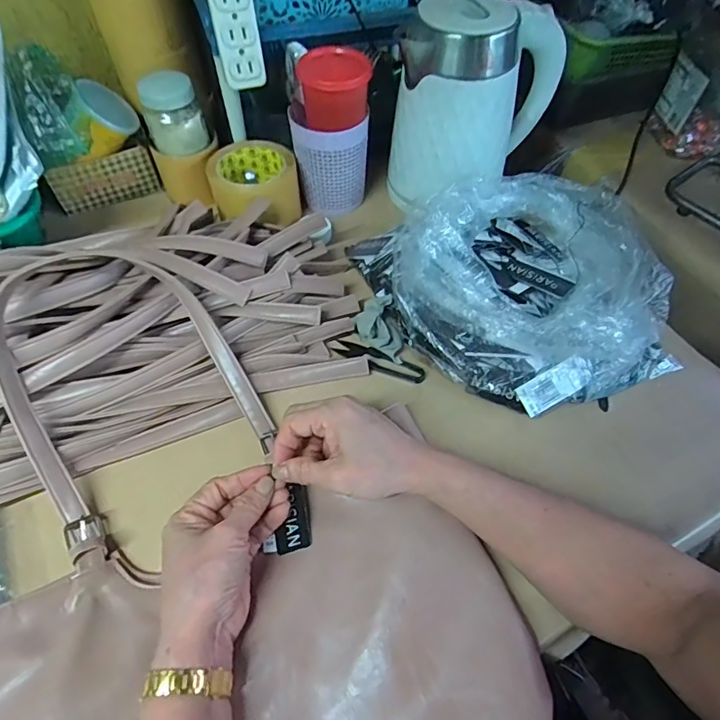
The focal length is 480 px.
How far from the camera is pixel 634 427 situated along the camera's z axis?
46.0 centimetres

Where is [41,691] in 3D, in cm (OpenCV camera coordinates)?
(-20.6, 21.5, 31.9)

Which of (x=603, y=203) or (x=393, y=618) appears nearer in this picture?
(x=393, y=618)

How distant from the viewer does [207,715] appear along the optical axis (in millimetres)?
281

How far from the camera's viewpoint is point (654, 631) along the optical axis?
1.042 ft

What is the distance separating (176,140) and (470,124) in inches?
13.30

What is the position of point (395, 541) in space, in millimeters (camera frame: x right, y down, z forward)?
(27, 139, 369)

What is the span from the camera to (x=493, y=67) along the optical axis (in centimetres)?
50.0

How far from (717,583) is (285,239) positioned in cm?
48.7

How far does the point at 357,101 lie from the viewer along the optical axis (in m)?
0.53

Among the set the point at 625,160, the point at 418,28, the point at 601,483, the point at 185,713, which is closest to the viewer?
the point at 185,713

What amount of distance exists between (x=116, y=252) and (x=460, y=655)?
442mm

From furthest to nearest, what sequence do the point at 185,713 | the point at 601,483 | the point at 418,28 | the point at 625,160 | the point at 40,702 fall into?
the point at 625,160
the point at 418,28
the point at 601,483
the point at 40,702
the point at 185,713

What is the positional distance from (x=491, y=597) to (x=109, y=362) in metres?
0.39

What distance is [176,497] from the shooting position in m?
0.41

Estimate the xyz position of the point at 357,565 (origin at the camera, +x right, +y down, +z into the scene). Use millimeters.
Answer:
(-1, 156, 366)

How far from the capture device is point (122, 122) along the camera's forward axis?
58.3 centimetres

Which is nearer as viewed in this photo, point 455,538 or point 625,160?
point 455,538

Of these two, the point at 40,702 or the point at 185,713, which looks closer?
the point at 185,713

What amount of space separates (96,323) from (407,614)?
36.7 cm

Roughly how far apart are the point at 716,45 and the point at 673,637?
77.2cm

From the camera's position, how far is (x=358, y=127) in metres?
0.56

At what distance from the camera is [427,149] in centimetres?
55.2
